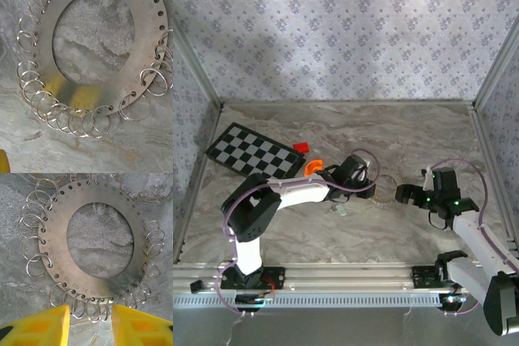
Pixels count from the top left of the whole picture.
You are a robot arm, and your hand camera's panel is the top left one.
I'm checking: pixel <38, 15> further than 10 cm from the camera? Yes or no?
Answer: yes
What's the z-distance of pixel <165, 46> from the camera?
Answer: 16.6 cm
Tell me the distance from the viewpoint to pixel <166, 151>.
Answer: 16.1 cm
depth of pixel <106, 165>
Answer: 18.7 cm
